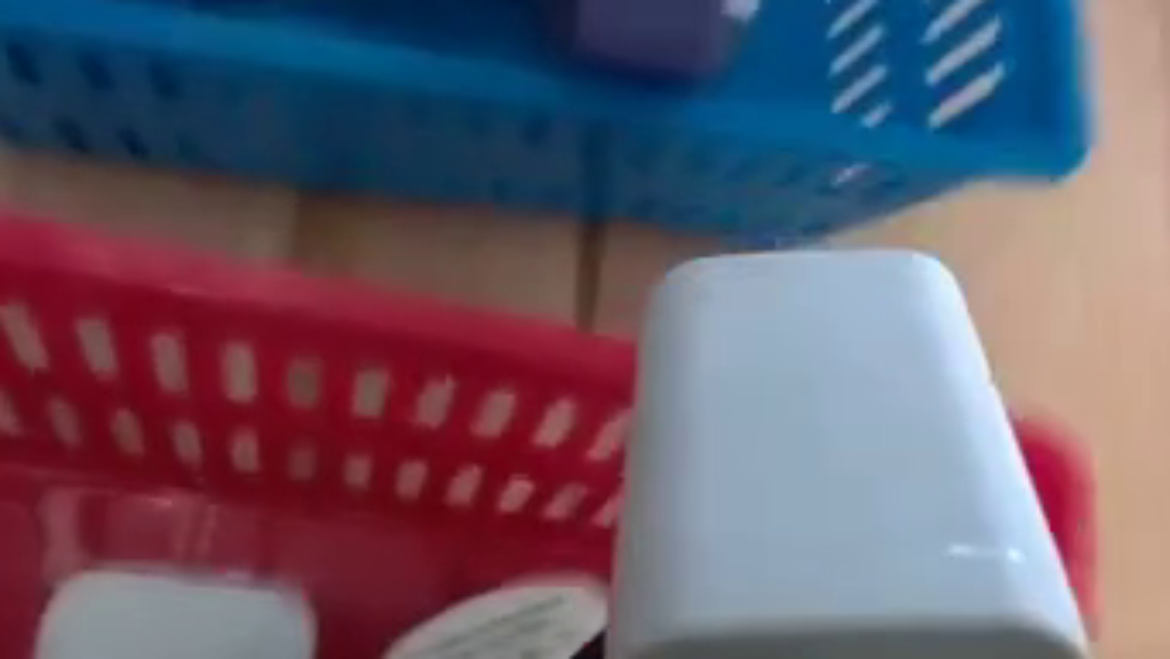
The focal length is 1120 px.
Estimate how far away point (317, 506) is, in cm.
15.2
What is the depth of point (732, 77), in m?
0.187
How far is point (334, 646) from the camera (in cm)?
15.2
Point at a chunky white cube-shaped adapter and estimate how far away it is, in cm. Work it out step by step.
Location: (845, 643)
Edge pixels: (612, 629), (1082, 629)
Apparent span = 1082 - 612 = 470 px
Real span ≈ 2.7 cm
Depth = focal length · real span / apparent span = 1120 · 2.7 / 470 = 6.4 cm
